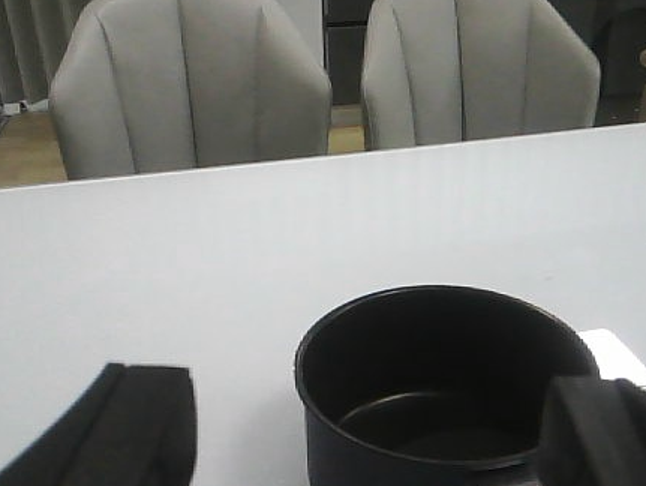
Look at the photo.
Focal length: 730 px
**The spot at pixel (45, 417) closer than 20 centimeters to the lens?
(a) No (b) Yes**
a

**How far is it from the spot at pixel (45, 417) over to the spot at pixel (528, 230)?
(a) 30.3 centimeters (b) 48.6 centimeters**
b

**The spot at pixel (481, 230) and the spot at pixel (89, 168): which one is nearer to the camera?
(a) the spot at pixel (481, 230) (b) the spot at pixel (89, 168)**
a

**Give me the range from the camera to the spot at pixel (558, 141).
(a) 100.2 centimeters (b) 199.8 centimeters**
a

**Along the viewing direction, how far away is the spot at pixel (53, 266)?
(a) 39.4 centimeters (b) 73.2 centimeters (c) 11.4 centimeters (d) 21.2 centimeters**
b

